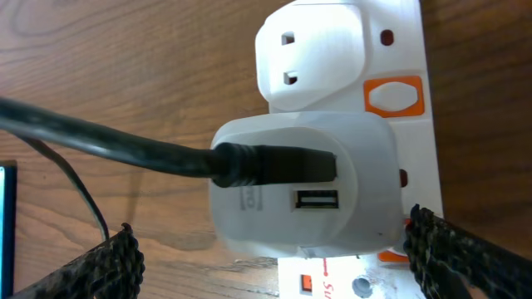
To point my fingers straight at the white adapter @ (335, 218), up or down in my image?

Up.

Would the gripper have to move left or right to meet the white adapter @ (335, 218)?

Right.

